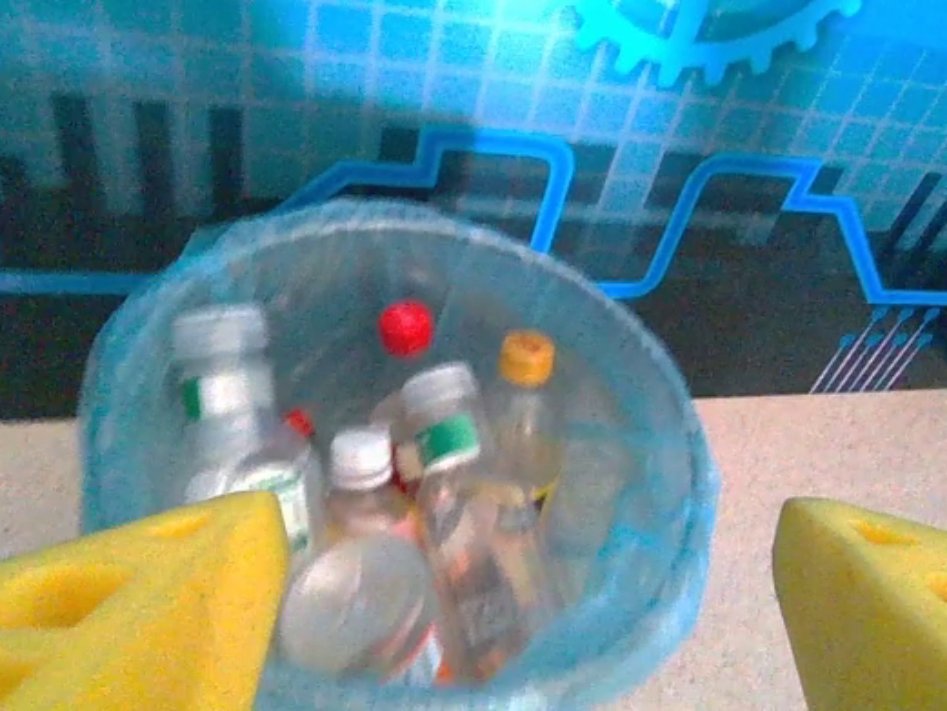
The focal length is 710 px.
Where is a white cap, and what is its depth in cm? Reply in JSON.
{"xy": [362, 451], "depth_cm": 35.6}
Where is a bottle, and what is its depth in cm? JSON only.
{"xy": [240, 446], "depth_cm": 30.9}
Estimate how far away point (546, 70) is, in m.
0.477
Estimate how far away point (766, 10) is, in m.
0.484
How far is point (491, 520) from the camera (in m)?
0.404
